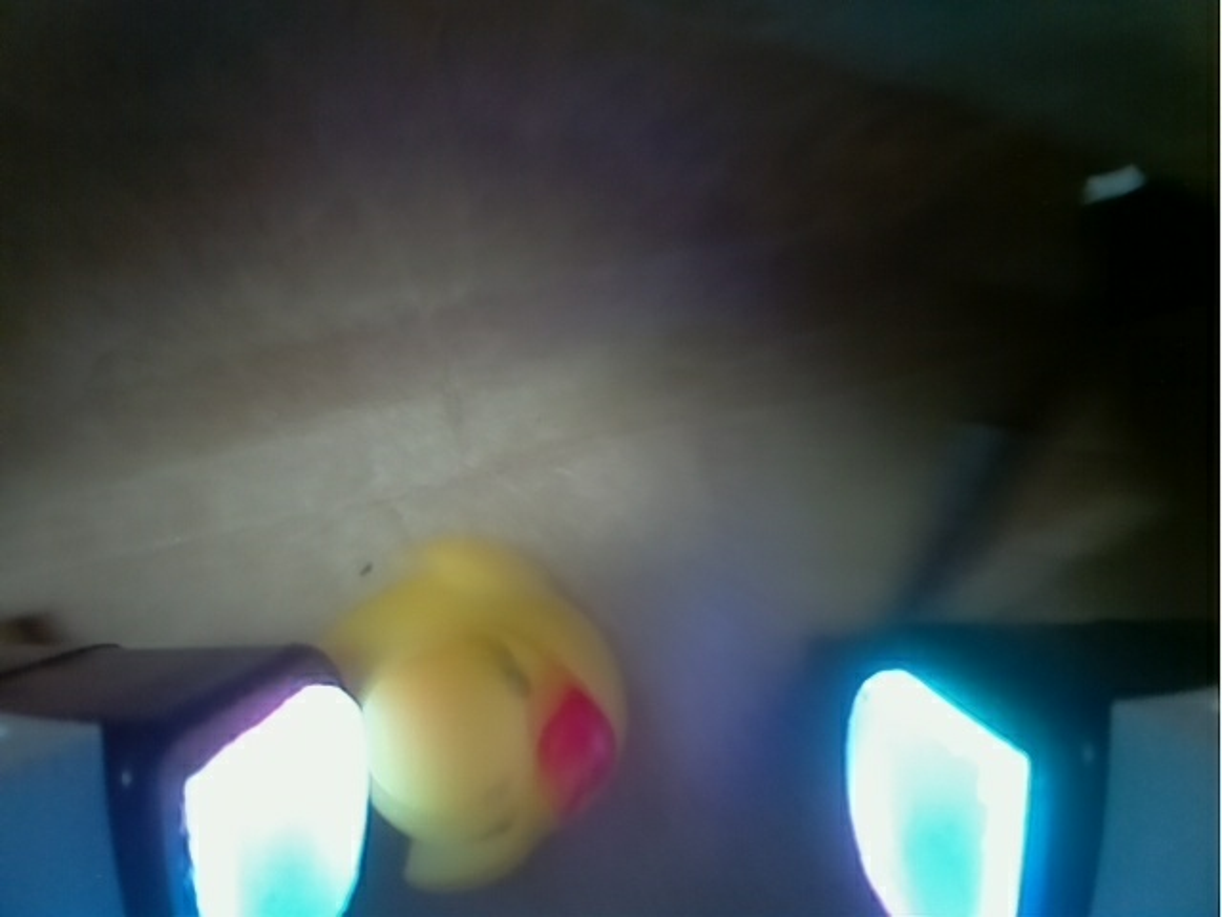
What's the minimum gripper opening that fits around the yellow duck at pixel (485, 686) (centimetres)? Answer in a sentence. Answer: A grasp on the yellow duck at pixel (485, 686) requires a jaw opening of about 3.4 centimetres.
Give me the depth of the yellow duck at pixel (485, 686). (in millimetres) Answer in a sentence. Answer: Looking through the camera, the yellow duck at pixel (485, 686) is about 78 millimetres away.
